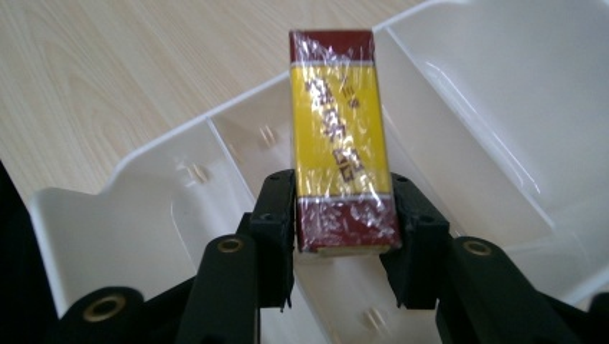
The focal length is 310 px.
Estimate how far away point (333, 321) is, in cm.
17.6
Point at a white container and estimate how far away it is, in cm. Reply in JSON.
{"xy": [493, 70], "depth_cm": 18.7}
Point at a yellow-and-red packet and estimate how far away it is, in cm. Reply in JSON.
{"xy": [348, 220], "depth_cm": 7.7}
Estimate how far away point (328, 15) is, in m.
0.24
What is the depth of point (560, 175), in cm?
18.3
